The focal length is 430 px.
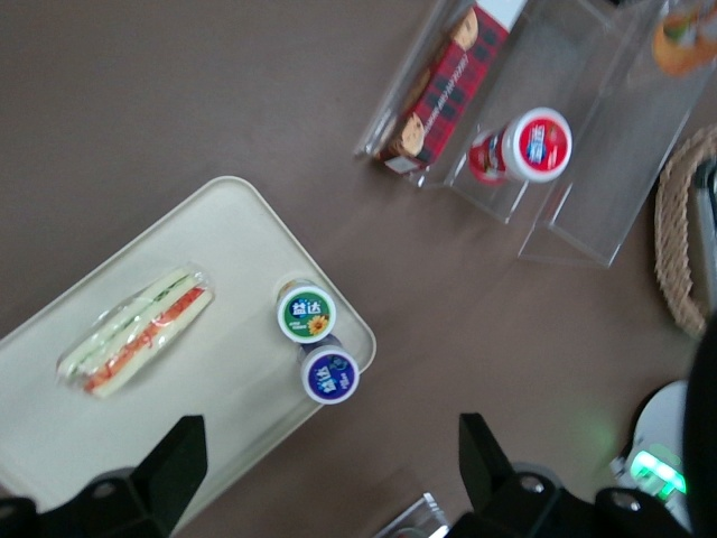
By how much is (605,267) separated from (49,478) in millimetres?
690

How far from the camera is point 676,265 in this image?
53.3 cm

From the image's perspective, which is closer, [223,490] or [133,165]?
[133,165]

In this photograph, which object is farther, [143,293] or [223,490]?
[223,490]

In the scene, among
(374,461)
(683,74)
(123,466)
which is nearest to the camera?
(683,74)

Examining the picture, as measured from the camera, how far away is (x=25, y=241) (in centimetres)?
42.2

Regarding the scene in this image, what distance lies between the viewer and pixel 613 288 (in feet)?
1.864

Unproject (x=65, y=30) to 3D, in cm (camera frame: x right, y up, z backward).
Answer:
(-28.7, 23.0, -41.2)

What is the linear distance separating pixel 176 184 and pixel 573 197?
1.521ft

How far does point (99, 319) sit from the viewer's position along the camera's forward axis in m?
0.441

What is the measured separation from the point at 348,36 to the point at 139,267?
333mm

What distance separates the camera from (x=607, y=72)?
51.7 cm

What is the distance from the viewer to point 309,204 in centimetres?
47.6

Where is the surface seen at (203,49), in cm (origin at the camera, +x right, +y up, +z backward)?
(-16.4, 22.6, -43.9)

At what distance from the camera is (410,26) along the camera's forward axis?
0.481 metres

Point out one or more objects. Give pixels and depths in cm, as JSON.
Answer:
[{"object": "sandwich", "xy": [134, 334], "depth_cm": 39.5}, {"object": "tray", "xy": [224, 247], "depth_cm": 46.0}]

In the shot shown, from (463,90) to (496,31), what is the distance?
6.2 cm

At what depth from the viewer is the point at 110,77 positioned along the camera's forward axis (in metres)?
0.424
